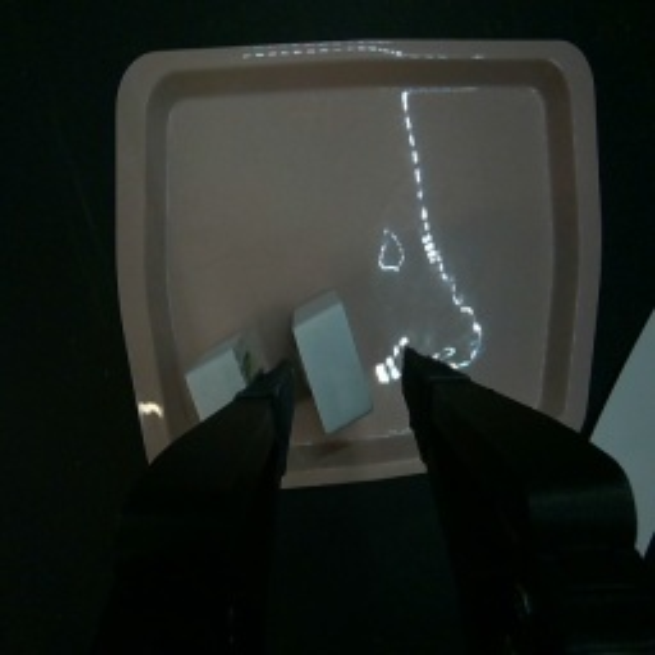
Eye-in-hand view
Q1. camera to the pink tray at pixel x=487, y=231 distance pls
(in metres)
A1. about 0.21 m

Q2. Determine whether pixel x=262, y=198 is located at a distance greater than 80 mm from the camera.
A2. yep

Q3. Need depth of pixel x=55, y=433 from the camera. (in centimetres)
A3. about 19 cm

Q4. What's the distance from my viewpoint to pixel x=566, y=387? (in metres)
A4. about 0.21 m

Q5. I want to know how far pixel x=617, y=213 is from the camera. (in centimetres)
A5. about 22 cm

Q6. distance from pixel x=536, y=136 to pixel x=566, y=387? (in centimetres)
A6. about 10 cm

